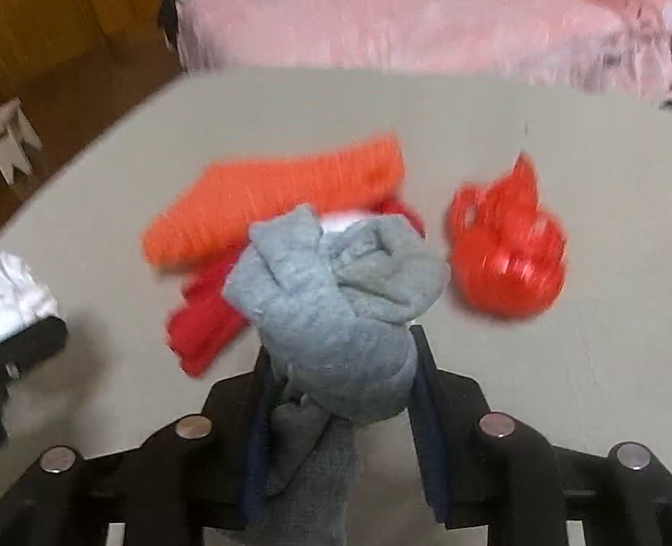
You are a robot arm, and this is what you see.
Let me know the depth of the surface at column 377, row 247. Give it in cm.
Depth: 9cm.
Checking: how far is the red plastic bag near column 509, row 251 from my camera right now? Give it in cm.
I'd say 19cm.
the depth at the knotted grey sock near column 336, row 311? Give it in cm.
8cm.
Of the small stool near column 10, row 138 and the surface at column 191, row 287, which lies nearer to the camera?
It looks like the surface at column 191, row 287 is nearer.
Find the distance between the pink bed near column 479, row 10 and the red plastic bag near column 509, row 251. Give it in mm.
approx 608mm
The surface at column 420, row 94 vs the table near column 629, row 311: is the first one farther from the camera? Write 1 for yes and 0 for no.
1
